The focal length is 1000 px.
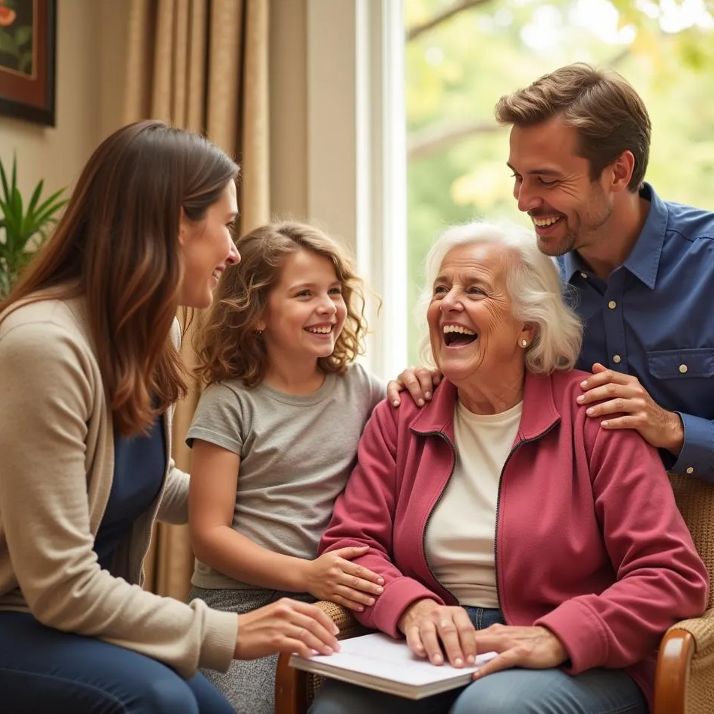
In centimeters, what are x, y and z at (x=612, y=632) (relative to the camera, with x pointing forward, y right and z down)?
(172, 44, 47)

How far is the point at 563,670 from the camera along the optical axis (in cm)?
172

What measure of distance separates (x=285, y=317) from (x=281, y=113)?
3.74ft

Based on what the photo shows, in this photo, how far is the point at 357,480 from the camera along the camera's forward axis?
83.4 inches

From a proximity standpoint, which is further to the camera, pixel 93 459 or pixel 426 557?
pixel 426 557

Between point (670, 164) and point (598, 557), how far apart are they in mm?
1444

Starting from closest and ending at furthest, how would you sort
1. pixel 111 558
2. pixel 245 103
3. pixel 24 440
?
pixel 24 440, pixel 111 558, pixel 245 103

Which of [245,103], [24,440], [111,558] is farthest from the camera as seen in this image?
[245,103]

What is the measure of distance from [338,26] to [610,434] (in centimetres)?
165

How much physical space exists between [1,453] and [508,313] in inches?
41.4

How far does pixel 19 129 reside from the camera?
3071mm

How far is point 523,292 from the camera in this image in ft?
6.82

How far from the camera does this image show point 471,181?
319 centimetres

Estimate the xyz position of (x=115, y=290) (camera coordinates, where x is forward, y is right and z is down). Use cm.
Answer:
(161, -39, -11)

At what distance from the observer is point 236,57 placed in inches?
119

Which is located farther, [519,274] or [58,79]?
[58,79]

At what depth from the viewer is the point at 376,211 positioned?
10.2 ft

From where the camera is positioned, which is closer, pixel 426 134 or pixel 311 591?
pixel 311 591

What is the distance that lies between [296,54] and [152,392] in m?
1.63

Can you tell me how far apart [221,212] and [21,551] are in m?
0.67

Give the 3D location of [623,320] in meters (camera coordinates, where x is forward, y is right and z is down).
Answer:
(2.13, 0.57, -0.08)

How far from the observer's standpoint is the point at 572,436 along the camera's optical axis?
1.96 meters

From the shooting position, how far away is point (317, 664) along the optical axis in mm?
1677
